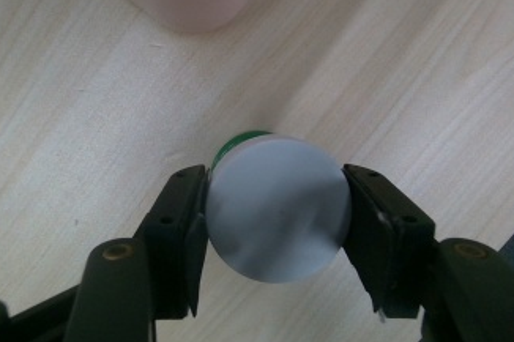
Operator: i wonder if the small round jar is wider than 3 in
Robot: no
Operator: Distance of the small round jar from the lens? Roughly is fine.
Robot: 3 in from the camera.
